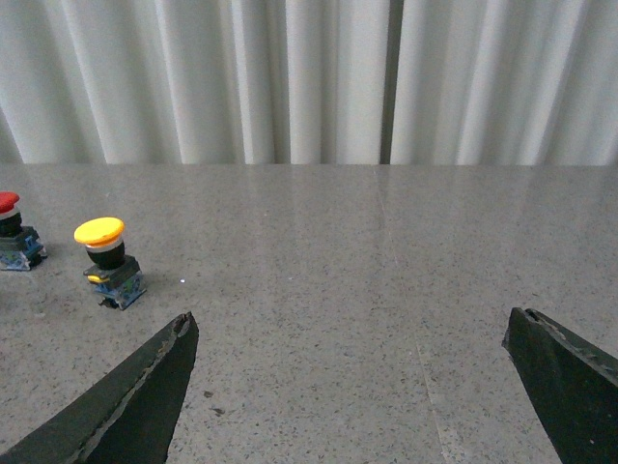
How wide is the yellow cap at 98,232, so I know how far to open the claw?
The yellow cap at 98,232: about 0.037m.
